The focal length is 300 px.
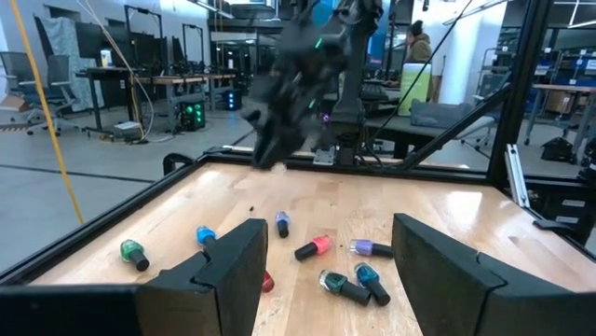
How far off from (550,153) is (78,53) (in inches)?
247.47

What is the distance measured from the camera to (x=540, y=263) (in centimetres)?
42.1

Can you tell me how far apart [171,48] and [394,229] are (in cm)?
522.0

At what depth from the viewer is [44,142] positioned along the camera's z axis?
3.989m

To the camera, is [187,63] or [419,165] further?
[187,63]

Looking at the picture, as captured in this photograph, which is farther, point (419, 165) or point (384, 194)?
point (419, 165)

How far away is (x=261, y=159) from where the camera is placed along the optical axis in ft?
1.486

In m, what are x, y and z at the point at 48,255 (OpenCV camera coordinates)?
(-0.310, 0.103, 0.368)

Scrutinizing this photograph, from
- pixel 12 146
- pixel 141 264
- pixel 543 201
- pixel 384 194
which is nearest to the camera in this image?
pixel 141 264

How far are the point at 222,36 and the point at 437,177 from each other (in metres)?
5.048

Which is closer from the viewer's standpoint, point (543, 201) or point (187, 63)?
point (543, 201)

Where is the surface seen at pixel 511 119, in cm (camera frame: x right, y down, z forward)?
(46.6, -11.5, 65.8)

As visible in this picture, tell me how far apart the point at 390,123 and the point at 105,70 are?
4085 millimetres

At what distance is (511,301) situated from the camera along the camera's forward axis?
53mm

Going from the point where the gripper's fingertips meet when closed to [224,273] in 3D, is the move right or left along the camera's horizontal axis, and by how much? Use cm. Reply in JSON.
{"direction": "left", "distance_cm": 2.6}

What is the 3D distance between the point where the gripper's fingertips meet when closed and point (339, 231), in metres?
0.389

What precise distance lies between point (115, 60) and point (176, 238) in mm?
4471

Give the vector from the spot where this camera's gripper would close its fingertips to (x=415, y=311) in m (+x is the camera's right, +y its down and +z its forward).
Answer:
(0.024, 0.022, -0.022)

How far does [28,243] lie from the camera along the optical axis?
1871 mm

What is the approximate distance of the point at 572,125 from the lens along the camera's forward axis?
392.9 cm

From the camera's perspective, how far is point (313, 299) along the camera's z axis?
338 mm

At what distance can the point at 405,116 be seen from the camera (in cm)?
121.3

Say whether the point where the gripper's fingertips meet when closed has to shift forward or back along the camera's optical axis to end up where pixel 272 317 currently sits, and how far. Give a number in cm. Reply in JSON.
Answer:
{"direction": "forward", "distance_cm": 20.1}

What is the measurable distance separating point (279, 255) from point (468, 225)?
1.111 feet

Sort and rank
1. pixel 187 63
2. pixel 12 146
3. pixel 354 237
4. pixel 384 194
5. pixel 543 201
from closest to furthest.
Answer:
pixel 354 237 → pixel 384 194 → pixel 543 201 → pixel 12 146 → pixel 187 63

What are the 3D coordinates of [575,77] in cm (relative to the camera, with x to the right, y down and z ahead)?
(363.2, -124.2, 393.8)

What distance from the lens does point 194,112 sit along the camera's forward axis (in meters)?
4.452
